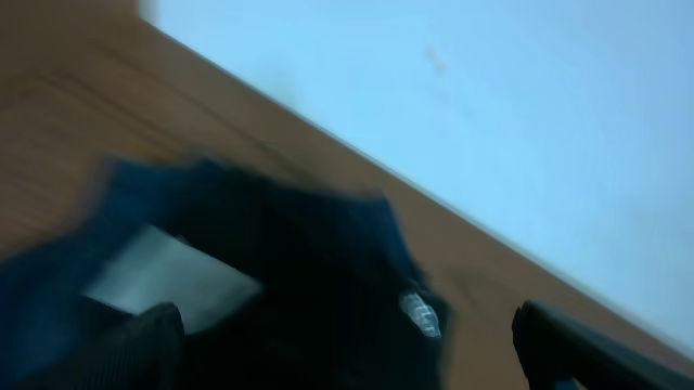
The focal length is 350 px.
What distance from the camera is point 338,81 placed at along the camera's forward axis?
0.43m

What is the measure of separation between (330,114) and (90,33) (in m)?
0.32

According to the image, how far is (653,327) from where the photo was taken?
506 millimetres

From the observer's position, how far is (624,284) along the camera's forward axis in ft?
1.55

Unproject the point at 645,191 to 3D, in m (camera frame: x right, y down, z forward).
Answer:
(0.317, -0.004, 0.373)

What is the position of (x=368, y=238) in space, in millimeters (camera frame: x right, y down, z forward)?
(15, 37, 304)

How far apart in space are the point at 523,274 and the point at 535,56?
0.30 meters

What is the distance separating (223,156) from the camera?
16.48 inches

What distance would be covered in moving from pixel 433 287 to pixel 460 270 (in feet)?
0.18

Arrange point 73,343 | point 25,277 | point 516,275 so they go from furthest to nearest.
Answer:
point 516,275, point 25,277, point 73,343

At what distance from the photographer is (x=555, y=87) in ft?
1.14

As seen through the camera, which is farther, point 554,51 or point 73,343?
point 554,51

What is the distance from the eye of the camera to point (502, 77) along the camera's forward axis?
358mm

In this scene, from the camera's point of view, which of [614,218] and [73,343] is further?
[614,218]

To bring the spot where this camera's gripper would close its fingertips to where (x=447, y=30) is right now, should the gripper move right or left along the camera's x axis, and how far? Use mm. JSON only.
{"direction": "right", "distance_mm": 98}

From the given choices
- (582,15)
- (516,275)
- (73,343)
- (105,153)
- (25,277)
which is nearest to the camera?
(73,343)

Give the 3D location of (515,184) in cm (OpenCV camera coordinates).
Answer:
(20.3, -1.3, 43.2)

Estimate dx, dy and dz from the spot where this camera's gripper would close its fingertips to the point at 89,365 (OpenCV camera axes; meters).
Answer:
(-0.046, -0.003, -0.033)

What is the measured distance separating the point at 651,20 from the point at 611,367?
35.9 cm

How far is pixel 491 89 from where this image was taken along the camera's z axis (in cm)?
37.0

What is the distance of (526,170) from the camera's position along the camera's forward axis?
413 mm

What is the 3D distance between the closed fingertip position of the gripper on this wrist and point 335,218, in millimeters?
211

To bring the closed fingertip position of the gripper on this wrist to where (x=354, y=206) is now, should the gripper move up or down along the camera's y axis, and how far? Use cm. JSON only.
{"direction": "up", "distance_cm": 2.3}

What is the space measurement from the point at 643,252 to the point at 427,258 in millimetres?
261

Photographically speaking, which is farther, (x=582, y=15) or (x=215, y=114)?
(x=215, y=114)

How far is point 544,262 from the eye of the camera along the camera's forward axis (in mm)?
501

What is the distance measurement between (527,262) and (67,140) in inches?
23.14
